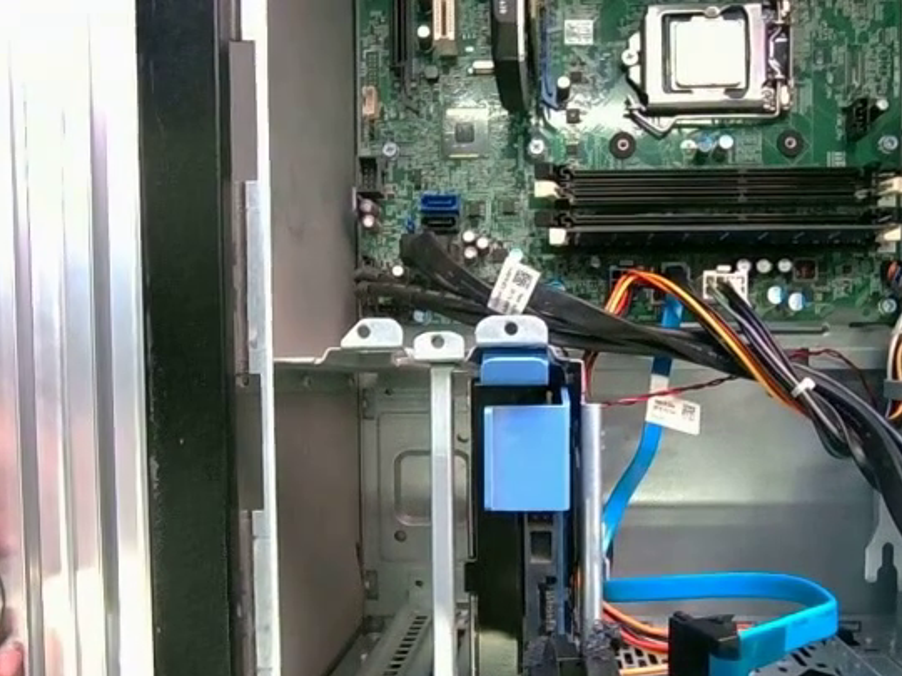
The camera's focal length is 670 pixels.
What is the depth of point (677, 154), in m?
0.296
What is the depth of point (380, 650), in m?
0.262
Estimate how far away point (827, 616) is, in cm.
15.2
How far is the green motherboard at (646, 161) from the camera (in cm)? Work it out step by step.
Physical size ≈ 23.9 cm
Edges: (363, 161), (901, 161)
Size in pixels = 901 - 363 = 538 px
Depth = focal length · physical size / size in pixels = 670 · 23.9 / 538 = 29.8 cm
